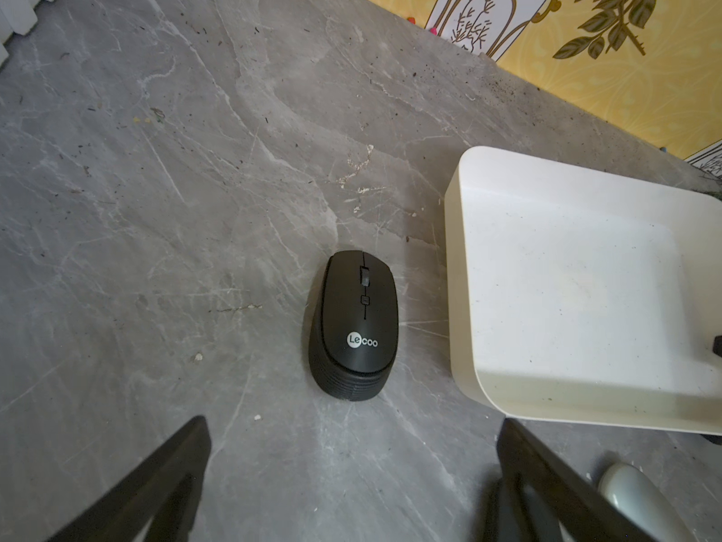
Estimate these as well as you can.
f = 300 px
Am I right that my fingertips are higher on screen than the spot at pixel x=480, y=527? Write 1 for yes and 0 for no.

1.

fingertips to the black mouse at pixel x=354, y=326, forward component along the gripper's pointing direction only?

The black mouse at pixel x=354, y=326 is 94 mm ahead.

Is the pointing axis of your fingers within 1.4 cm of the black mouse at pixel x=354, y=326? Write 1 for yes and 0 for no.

0

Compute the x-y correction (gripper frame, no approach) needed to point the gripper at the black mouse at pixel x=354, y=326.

The gripper should go 4 mm to the right and 33 mm down.

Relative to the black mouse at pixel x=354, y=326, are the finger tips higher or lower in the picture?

In the picture, the finger tips appear lower than the black mouse at pixel x=354, y=326.

